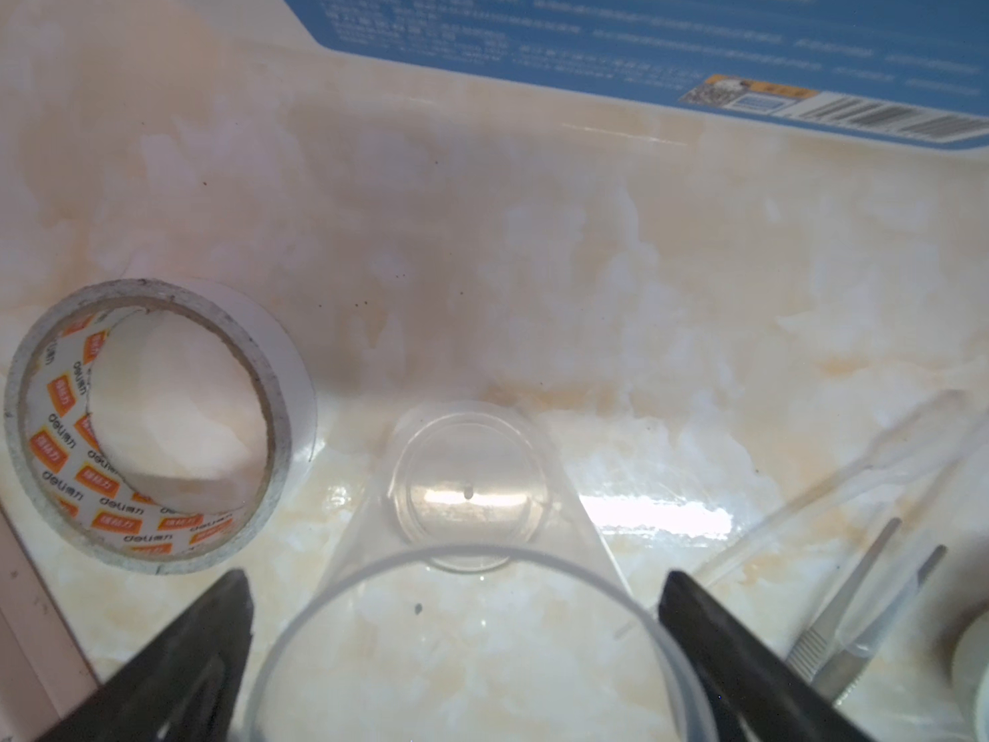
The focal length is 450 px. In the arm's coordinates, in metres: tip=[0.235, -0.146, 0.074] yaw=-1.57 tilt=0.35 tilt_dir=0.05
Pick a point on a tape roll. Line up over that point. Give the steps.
Tape roll: at (131, 531)
Where the gripper would land: (450, 467)
Offset right in the image ≈ -0.108 m
Offset up in the image ≈ -0.017 m
Image right, in the arm's axes = (cos(yaw), sin(yaw)) = (cos(-1.57), sin(-1.57)) = (0.001, -1.000)
Image up, in the arm's axes = (-sin(yaw), cos(yaw)) = (1.000, 0.001)
Move = offset right × image right + offset up × image up = -0.108 × (0.001, -1.000) + (-0.017) × (1.000, 0.001) = (-0.017, 0.108) m
New position = tip + move = (0.235, -0.146) + (-0.017, 0.108) = (0.218, -0.038) m
Length of the move = √((-0.017)² + 0.108²) = 0.109 m
Lined up before the move (within 0.02 m)? 0.109 ≥ 0.02, so no
